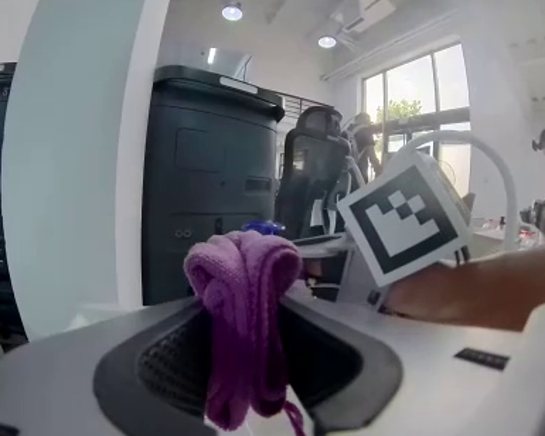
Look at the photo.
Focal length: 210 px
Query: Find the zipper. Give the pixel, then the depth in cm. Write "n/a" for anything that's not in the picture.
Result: n/a
